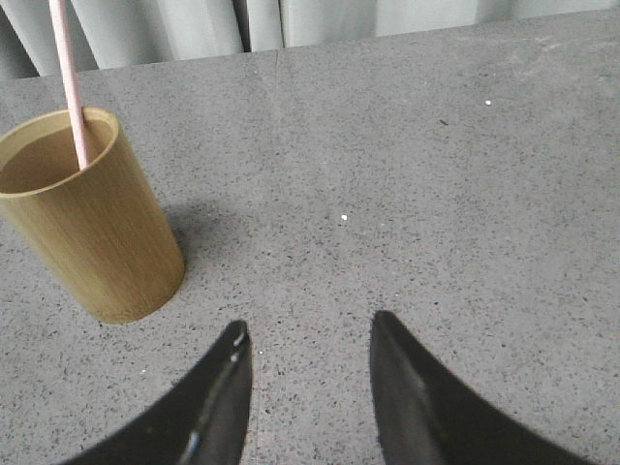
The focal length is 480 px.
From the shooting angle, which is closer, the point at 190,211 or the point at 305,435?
the point at 305,435

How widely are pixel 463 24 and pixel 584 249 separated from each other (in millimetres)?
360

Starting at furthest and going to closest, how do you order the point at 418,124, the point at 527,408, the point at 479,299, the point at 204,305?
the point at 418,124 > the point at 204,305 > the point at 479,299 > the point at 527,408

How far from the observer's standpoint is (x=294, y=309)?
33.4 centimetres

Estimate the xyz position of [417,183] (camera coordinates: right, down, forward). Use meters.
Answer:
(0.094, -0.032, 0.407)

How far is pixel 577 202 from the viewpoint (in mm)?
371

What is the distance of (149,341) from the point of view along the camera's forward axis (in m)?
0.33

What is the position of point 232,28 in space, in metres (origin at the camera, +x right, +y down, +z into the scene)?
(-0.093, -0.238, 0.591)

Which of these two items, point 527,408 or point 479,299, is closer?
point 527,408

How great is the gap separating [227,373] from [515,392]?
245 mm

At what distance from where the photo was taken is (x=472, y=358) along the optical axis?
0.966 ft

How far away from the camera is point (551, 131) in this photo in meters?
0.43

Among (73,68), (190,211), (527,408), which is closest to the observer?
(527,408)

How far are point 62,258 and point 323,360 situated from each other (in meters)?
0.17

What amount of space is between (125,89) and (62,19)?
11.74 inches

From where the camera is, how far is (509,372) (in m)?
0.29

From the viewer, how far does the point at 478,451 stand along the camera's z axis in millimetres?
60

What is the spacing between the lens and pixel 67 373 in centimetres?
31.9

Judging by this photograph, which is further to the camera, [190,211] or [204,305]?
[190,211]

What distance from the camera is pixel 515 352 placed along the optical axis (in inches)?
11.58

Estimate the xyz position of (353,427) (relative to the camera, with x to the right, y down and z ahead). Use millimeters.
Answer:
(26, 118, 275)

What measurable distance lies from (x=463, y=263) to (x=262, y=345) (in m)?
0.15

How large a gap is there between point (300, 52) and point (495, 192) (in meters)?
0.31
